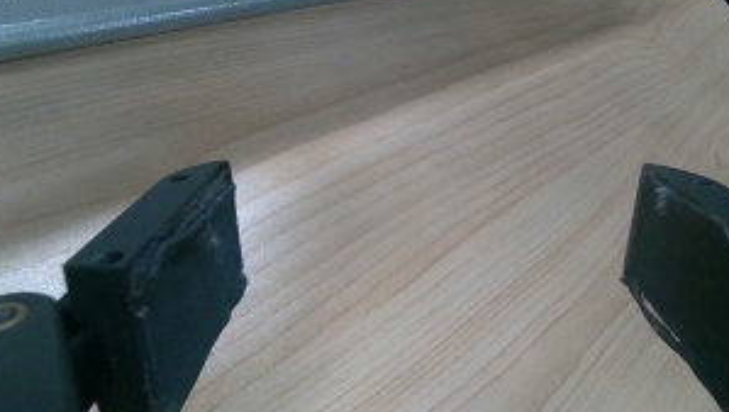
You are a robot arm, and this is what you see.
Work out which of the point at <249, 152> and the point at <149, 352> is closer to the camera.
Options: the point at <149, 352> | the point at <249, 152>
the point at <149, 352>
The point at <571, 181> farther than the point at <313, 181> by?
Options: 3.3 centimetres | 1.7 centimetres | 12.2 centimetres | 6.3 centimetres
6.3 centimetres
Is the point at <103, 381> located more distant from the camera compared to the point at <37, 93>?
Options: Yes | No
No
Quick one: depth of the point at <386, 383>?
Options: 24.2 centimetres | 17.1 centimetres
17.1 centimetres
